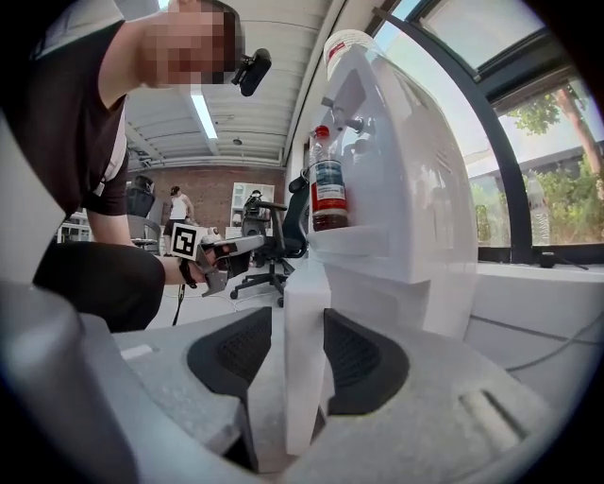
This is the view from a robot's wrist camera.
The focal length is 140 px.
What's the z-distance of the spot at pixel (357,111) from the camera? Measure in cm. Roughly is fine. about 18 cm
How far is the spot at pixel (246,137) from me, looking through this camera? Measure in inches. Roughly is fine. about 102 in
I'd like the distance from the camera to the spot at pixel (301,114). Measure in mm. about 1841 mm
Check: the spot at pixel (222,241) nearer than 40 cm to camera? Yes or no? yes
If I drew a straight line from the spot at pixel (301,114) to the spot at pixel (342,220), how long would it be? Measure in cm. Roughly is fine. about 254 cm
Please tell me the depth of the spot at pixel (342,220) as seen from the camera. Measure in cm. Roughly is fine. about 23 cm
